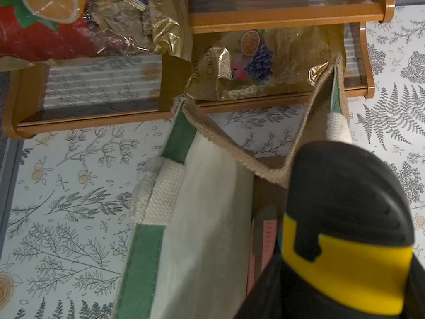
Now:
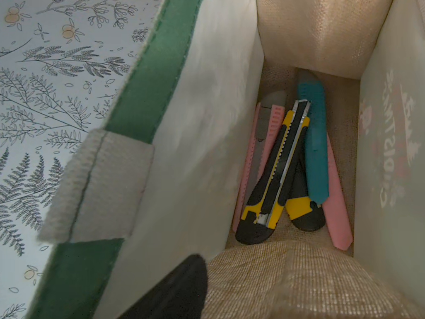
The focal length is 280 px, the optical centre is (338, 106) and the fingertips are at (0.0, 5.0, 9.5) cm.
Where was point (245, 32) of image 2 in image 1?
[224, 188]
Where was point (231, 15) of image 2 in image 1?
[202, 197]
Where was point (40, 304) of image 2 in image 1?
out of view
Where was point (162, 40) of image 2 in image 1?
[126, 306]
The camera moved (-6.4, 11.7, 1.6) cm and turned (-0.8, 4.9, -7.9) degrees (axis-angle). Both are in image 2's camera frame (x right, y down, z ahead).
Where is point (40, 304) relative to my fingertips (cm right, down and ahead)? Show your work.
Same point in image 1: out of view, so can't triangulate
Depth by eye ≈ 9.1 cm
Right of the camera ≈ -9.7 cm
Down from the camera ≈ 6.0 cm
Offset = (right, down, depth) - fingertips = (-9.7, 6.0, 9.1) - (0.0, 5.0, 9.5) = (-9.7, 1.0, -0.4) cm
Would closing now pinch that exact spot? no
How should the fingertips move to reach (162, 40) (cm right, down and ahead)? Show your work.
Same point in image 1: (126, 306)
Lens distortion: small
With the camera's turn undone = (126, 306) rotated by (0.8, -4.9, 7.9) degrees = (60, 281)
Disparity in y = 281 - 40 = 241 px
Pixels from centre = 281 - 106 = 175 px
Depth = (focal length · move down - pixels from centre · move ahead) / disparity = (280 · 11.7 - 175 · 1.6) / 241 = (3276 - 280) / 241 = 2996 / 241 = 12.4 cm
Right of the camera = (x - centre x) · depth / focal length = (162 - 338) · 12.4 / 280 = -7.8 cm
Down from the camera = (y - centre y) · depth / focal length = (40 - 106) · 12.4 / 280 = -2.9 cm
Offset = (right, down, depth) - fingertips = (-7.8, -2.9, 12.4) - (0.0, 5.0, 9.5) = (-7.8, -7.9, 2.9) cm
Would closing now pinch that exact spot? no
